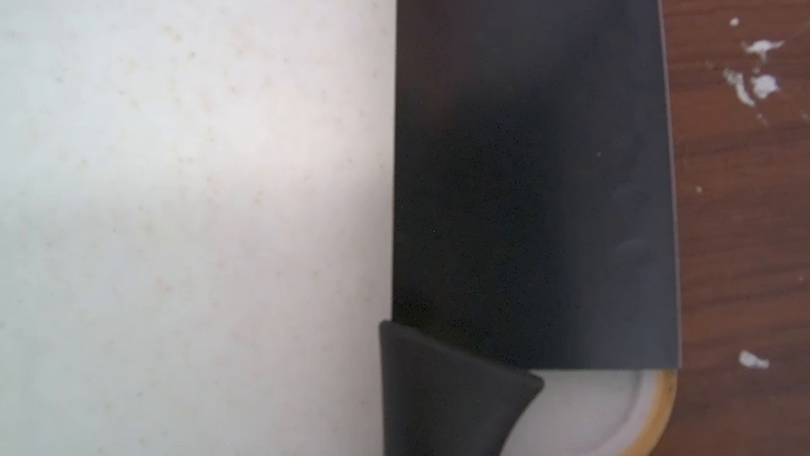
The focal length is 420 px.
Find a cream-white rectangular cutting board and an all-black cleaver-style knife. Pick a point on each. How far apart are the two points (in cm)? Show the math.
Cream-white rectangular cutting board: pixel (106, 72), depth ≈ 11.3 cm
All-black cleaver-style knife: pixel (534, 248), depth ≈ 9.9 cm
Offset across the image ≈ 12.2 cm
Depth offset = 11.3 − 9.9 = 1.4 cm
Total distance = √(offset across the image² + depth offset²) = √(12.2² + 1.4²) = 12.3 cm
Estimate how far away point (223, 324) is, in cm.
10.6
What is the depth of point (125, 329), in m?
0.106
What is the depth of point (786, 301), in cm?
10.6
